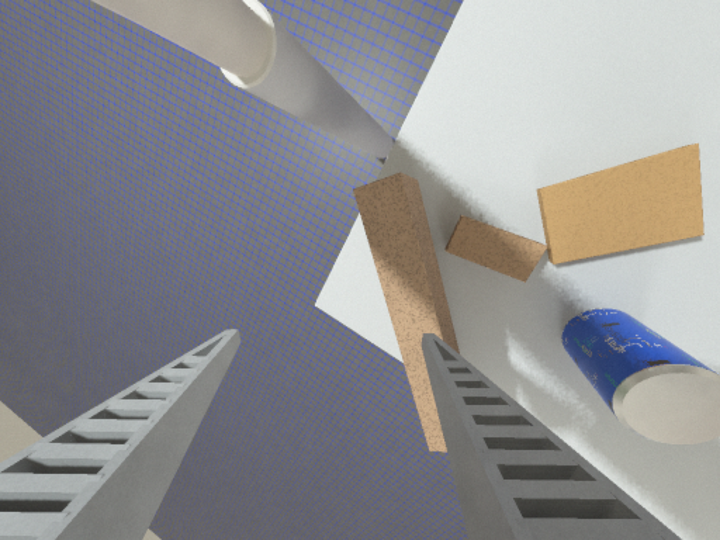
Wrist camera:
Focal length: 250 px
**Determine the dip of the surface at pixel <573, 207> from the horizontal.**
0 deg.

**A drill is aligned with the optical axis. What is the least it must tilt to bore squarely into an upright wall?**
66 deg.

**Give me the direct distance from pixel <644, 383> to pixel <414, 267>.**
199 millimeters.

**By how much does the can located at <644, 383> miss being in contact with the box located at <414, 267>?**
117 millimeters.

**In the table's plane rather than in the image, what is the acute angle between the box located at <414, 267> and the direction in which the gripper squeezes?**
71 deg.

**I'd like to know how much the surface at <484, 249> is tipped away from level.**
0 deg.

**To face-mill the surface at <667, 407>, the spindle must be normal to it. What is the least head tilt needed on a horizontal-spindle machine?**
90 deg.

